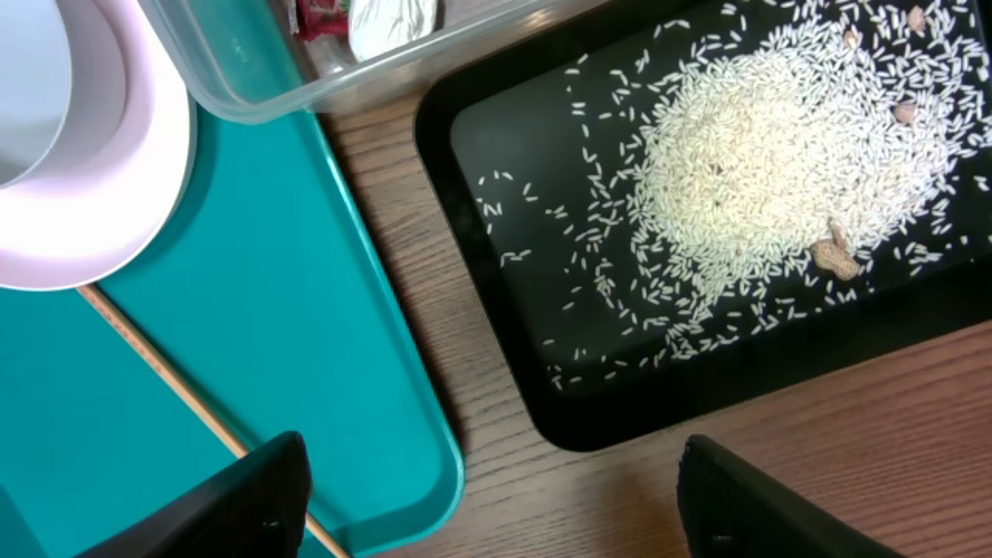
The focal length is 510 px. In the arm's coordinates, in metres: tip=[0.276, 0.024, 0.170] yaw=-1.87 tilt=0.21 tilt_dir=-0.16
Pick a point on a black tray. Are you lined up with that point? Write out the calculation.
Black tray: at (498, 124)
Where the gripper would land: (503, 269)
Gap right in the image ≈ -0.002 m
Gap up in the image ≈ 0.072 m
Image right, in the arm's axes = (cos(yaw), sin(yaw)) = (cos(-1.87), sin(-1.87)) = (-0.295, -0.956)
Image up, in the arm's axes = (-sin(yaw), cos(yaw)) = (0.956, -0.295)
Move = gap right · image right + gap up · image up = -0.002 · (-0.295, -0.956) + 0.072 · (0.956, -0.295) = (0.069, -0.019) m
New position = tip + move = (0.276, 0.024) + (0.069, -0.019) = (0.345, 0.005) m
Distance to move = √(0.069² + (-0.019)²) = 0.072 m
Lined up (within 0.02 m)? 0.072 ≥ 0.02, so no
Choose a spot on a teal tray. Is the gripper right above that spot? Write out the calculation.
Teal tray: at (253, 292)
Where the gripper would land: (503, 269)
Gap right in the image ≈ -0.137 m
Gap up in the image ≈ -0.015 m
Image right, in the arm's axes = (cos(yaw), sin(yaw)) = (cos(-1.87), sin(-1.87)) = (-0.295, -0.956)
Image up, in the arm's axes = (-sin(yaw), cos(yaw)) = (0.956, -0.295)
Move = gap right · image right + gap up · image up = -0.137 · (-0.295, -0.956) + (-0.015) · (0.956, -0.295) = (0.026, 0.135) m
New position = tip + move = (0.276, 0.024) + (0.026, 0.135) = (0.302, 0.159) m
Distance to move = √(0.026² + 0.135²) = 0.137 m
Lined up (within 0.02 m)? 0.137 ≥ 0.02, so no
